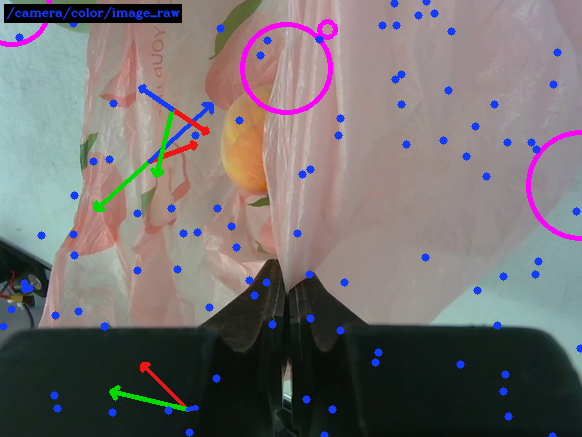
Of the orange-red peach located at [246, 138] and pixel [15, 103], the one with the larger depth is pixel [15, 103].
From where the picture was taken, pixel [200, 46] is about 262 millimetres away.
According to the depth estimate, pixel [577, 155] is 205 millimetres from the camera.
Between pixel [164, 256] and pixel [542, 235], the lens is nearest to pixel [542, 235].
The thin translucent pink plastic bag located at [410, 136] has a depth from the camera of 232 millimetres.
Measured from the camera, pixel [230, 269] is 283 millimetres away.
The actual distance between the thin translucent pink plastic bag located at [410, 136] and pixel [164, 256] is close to 202 millimetres.
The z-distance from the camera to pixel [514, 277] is 249 millimetres.
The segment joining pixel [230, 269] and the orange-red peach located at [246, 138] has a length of 108 millimetres.
